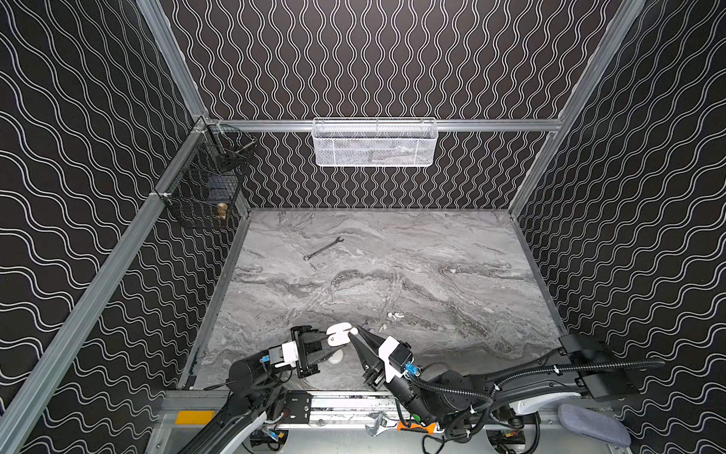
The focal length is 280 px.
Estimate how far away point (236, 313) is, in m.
0.935
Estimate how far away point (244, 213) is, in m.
1.250
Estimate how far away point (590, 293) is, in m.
0.819
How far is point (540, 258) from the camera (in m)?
1.089
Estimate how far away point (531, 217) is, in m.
1.137
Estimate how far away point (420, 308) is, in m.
0.947
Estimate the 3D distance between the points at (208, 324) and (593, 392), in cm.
102.7
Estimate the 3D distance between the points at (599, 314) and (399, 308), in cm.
57.4
